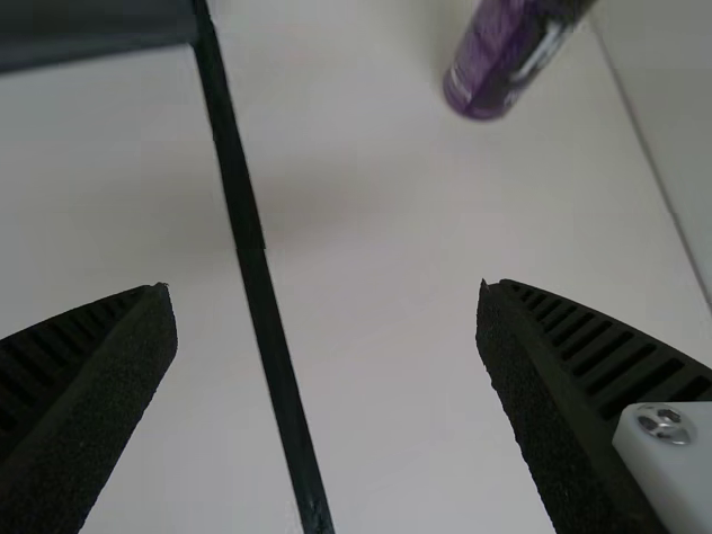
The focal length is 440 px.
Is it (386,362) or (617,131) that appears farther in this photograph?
(617,131)

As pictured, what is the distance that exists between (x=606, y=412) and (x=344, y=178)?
0.254 meters

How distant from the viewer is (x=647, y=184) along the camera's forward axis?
33.1 cm

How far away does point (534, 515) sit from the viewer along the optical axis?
0.896 feet

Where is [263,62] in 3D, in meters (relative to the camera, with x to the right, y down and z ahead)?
(-0.067, -0.148, 0.318)

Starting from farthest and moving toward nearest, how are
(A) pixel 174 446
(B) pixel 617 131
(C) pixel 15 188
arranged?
(B) pixel 617 131 → (C) pixel 15 188 → (A) pixel 174 446

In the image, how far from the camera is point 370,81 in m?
0.324

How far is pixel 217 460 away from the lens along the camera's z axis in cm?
26.1

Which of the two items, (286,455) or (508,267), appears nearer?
(286,455)

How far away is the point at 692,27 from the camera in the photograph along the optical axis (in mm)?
300

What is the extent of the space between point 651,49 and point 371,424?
1.106ft

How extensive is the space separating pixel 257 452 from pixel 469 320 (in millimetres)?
157

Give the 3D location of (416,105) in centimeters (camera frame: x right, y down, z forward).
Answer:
(4.4, -11.8, 32.3)

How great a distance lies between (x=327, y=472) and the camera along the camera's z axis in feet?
0.871

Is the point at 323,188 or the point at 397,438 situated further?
the point at 323,188

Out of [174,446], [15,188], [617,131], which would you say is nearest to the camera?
[174,446]

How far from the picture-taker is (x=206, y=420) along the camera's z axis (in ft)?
0.869

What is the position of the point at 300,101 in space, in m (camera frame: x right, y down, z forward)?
(-0.040, -0.117, 0.314)

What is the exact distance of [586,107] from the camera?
1.110 feet

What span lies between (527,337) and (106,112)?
315 mm

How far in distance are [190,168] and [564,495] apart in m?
0.287

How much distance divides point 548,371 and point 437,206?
23.8 cm

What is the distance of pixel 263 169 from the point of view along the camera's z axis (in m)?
0.301
